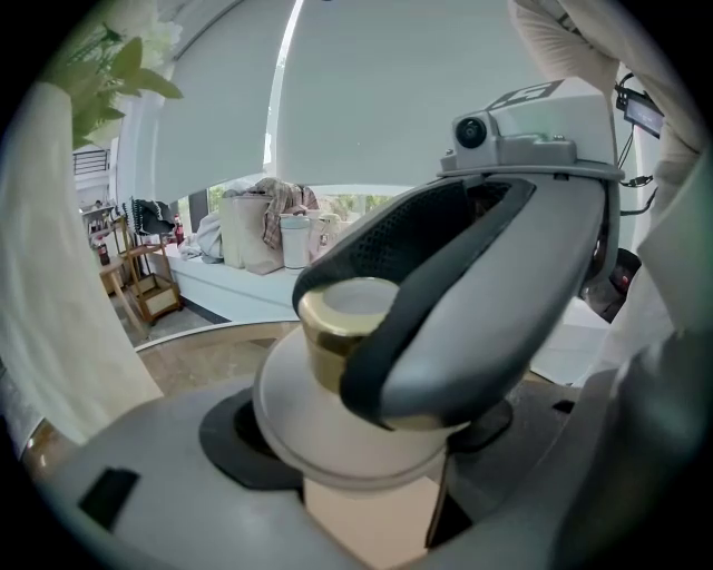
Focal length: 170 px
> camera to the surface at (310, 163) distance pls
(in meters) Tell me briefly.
0.564 meters from the camera.
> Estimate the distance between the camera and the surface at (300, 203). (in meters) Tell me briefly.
Maybe 0.537 meters.
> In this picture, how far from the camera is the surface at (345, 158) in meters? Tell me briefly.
Estimated at 0.530 meters.
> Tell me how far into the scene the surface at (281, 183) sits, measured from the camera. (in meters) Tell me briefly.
About 0.498 meters.
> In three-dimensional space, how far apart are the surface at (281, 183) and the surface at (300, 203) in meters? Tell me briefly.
Just about 0.097 meters.
